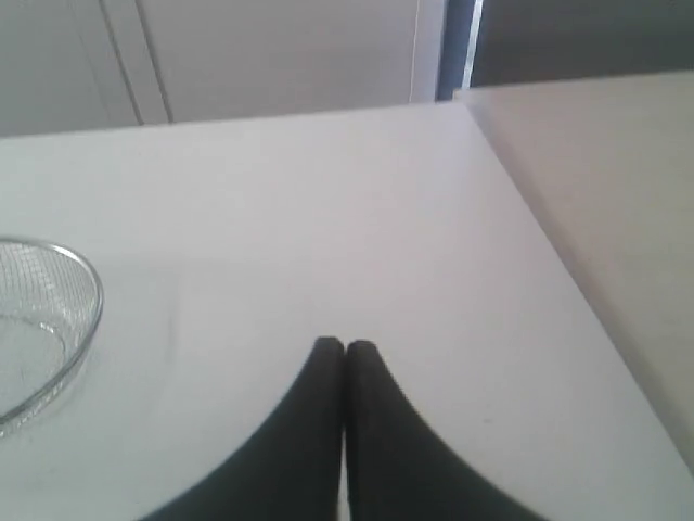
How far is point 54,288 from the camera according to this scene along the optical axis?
492 mm

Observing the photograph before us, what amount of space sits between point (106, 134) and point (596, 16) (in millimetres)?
835

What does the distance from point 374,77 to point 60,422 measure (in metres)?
0.72

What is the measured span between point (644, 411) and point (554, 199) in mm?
264

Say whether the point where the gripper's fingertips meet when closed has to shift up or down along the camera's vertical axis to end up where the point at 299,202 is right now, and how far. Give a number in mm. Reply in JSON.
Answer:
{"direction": "up", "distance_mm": 71}

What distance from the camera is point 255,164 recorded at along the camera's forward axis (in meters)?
0.66

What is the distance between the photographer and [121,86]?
0.92 metres

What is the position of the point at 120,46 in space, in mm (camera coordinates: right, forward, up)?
(-364, 873, 309)

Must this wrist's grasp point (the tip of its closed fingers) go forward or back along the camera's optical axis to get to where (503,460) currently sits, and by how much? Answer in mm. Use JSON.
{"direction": "forward", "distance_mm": 256}

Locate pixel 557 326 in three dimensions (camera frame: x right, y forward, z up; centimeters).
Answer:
(17.9, 45.5, -7.5)

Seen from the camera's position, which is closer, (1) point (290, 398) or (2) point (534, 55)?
(1) point (290, 398)

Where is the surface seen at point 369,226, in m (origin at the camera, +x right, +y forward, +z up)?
(0.025, 0.561, 0.012)

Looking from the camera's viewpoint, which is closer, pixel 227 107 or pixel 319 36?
pixel 319 36

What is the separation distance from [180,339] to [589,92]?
647 millimetres

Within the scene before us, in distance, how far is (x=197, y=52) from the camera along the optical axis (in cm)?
88.7

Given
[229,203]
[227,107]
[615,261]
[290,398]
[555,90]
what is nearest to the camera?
[290,398]

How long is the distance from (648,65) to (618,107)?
1.226ft

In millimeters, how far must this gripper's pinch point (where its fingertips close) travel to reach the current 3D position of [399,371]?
324

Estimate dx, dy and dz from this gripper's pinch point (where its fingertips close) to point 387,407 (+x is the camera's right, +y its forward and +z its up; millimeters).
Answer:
(7, -37, 5)

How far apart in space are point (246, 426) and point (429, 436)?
0.36 meters

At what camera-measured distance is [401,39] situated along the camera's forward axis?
2.948ft

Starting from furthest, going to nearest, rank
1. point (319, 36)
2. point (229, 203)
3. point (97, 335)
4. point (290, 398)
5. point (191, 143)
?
point (319, 36) → point (191, 143) → point (229, 203) → point (97, 335) → point (290, 398)

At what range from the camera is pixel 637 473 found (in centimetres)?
36.3

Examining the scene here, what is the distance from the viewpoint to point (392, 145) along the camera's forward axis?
0.67 metres

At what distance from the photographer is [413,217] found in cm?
56.7

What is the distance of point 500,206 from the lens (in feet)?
1.87

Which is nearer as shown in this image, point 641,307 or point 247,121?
point 641,307
